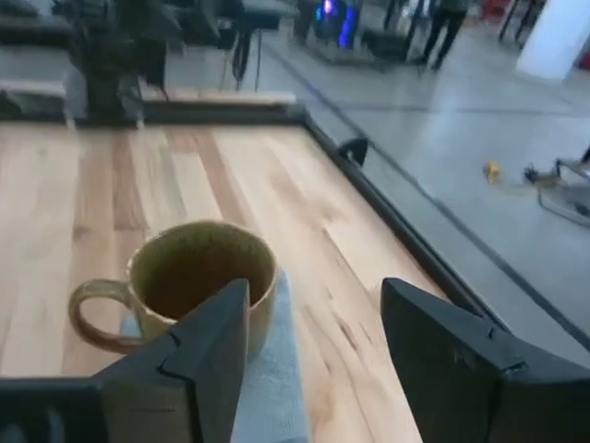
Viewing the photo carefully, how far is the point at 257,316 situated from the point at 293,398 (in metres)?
0.093

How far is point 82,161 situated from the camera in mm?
558

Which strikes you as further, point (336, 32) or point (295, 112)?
point (336, 32)

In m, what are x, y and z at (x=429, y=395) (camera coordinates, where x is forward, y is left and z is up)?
(0.081, -0.027, -0.035)

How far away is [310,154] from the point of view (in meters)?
0.711

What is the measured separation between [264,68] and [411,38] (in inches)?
74.85

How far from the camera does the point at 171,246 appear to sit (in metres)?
0.299

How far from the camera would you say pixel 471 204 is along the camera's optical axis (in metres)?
2.624

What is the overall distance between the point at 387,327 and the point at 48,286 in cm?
37.9

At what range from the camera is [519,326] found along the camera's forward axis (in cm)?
177.9

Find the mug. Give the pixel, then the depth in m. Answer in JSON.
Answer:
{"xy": [197, 286], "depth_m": 0.333}

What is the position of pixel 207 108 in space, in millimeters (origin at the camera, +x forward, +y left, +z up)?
(752, 168, 214)

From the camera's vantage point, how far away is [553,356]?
0.214 feet

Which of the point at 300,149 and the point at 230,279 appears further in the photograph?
the point at 300,149

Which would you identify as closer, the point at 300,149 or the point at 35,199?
the point at 35,199

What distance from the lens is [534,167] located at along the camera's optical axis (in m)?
3.216

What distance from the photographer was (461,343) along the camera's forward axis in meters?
0.069

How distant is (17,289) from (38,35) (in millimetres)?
746
